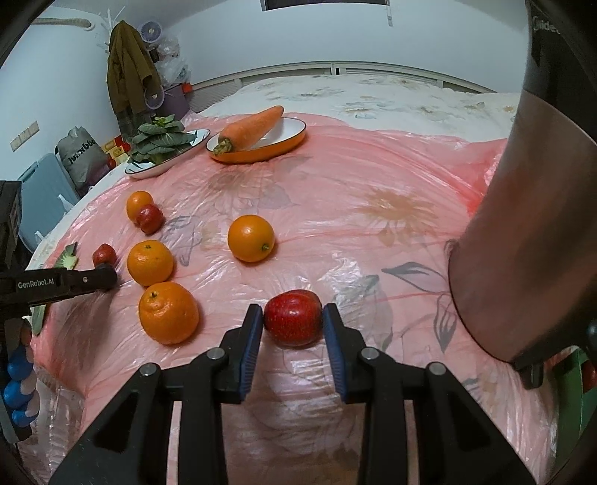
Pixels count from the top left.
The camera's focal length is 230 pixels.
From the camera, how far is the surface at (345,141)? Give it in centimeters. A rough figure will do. 30 cm
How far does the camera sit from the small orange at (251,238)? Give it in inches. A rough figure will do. 7 in
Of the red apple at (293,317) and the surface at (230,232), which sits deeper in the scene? The surface at (230,232)
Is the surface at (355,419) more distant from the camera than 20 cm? No
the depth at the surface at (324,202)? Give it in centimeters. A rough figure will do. 21 cm
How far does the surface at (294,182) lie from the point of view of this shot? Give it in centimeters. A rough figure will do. 25 cm
